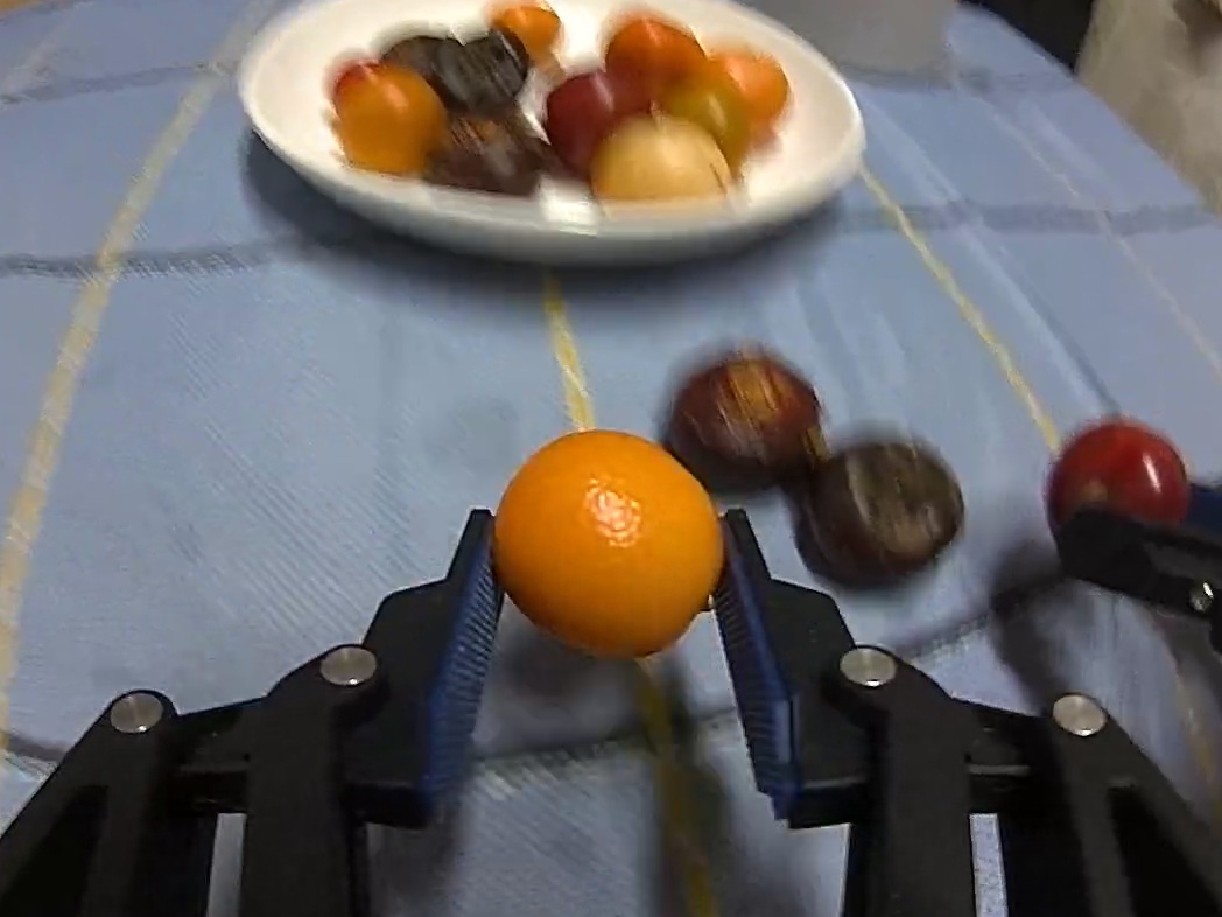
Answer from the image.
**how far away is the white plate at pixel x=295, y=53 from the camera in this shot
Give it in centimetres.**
27.1 centimetres or so.

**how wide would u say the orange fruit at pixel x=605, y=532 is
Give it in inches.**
1.4 inches or so.

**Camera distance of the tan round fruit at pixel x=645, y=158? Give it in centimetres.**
Close to 21.7 centimetres.

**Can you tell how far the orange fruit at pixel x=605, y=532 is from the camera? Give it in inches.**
Around 3.9 inches.

